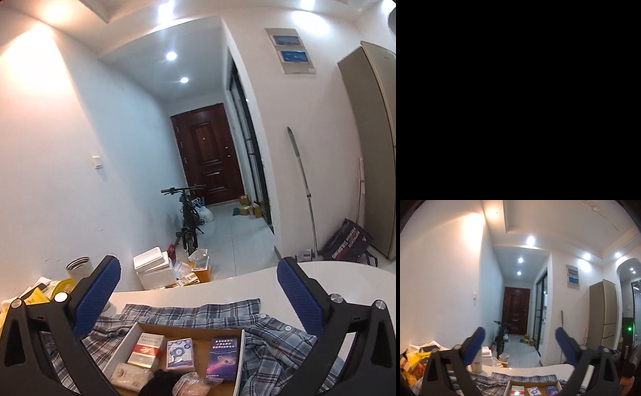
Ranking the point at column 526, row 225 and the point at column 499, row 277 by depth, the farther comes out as the point at column 499, row 277.
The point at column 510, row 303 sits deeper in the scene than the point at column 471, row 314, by 2.98 meters.
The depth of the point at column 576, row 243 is 1.39 meters.
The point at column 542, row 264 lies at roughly 2.38 meters from the camera.
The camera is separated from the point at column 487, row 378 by 0.31 meters.
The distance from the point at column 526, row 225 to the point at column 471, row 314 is 1.76 meters.
